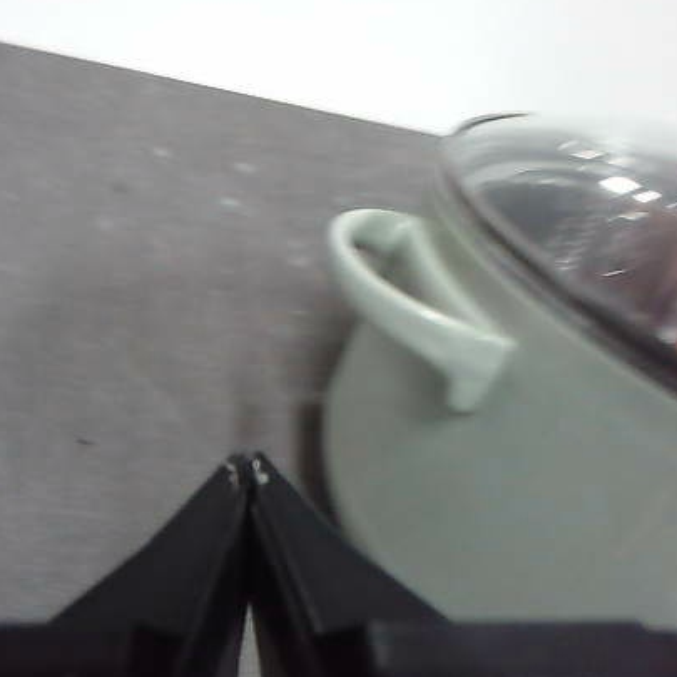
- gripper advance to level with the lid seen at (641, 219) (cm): 21.3
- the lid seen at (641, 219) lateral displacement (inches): 6.8 right
